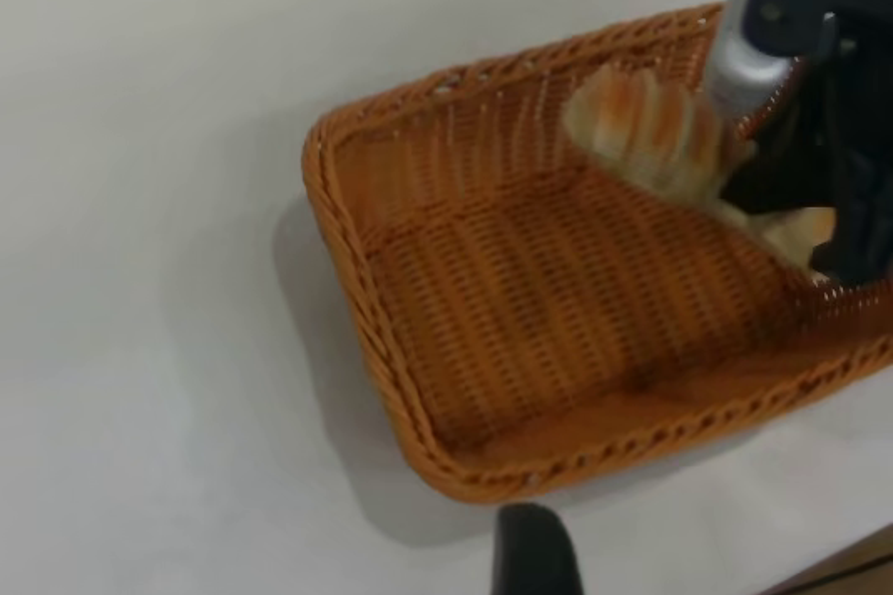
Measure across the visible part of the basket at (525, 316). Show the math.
Actual size ≈ 20.5 cm
Opposite edges: (534, 49), (673, 452)
Size in the image = √((673 - 534)² + (452 - 49)²) = 426 px
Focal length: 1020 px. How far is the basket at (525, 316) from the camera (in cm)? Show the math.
Depth = focal length × actual size / size in the image = 1020 × 20.5 / 426 = 49.1 cm
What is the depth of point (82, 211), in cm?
51.3
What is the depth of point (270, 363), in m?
0.49
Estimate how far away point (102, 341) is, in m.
0.49
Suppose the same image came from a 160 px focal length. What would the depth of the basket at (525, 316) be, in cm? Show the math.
Depth = focal length × actual size / size in the image = 160 × 20.5 / 426 = 7.7 cm
